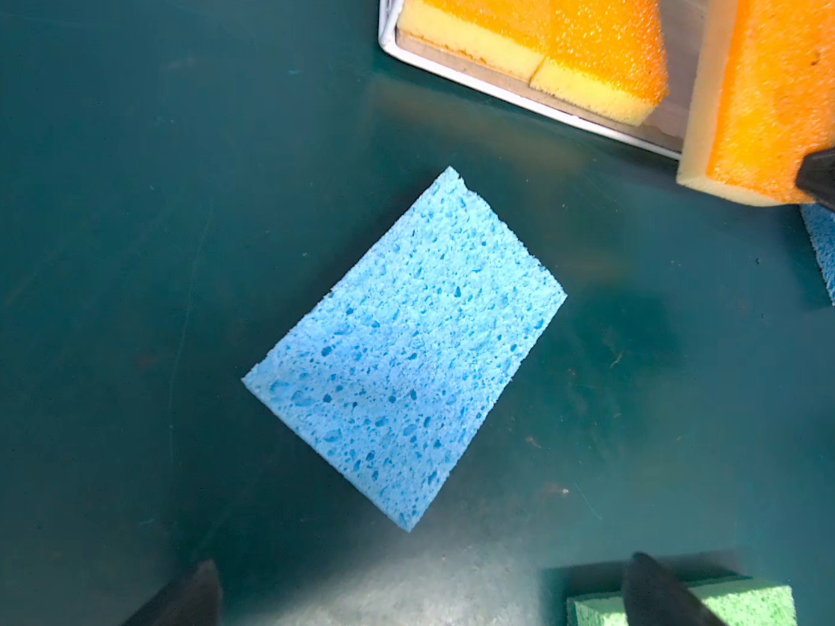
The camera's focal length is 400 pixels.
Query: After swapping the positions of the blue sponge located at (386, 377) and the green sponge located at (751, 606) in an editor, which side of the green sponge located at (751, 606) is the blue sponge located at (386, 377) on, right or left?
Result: right
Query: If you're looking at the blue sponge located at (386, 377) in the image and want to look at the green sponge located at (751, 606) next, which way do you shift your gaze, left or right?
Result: right
